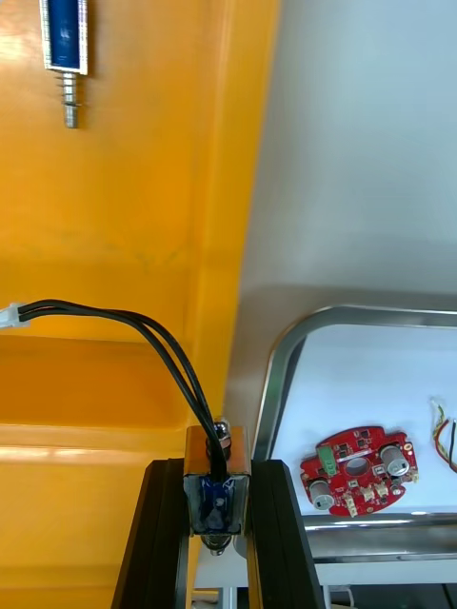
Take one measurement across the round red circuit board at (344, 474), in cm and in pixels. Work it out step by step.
True span ≈ 9.0 cm
Edge pixels: (304, 485), (414, 457)
Apparent span = √((414 − 304)² + (485 − 457)²) = 114 px
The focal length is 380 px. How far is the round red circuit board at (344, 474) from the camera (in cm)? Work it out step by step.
Distance = focal length × true span ÷ apparent span = 380 × 9.0 ÷ 114 = 30.0 cm
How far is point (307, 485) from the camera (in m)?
0.30
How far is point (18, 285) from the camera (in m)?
0.21
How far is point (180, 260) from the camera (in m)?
0.21
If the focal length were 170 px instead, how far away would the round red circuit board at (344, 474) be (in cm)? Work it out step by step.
Distance = focal length × true span ÷ apparent span = 170 × 9.0 ÷ 114 = 13.4 cm
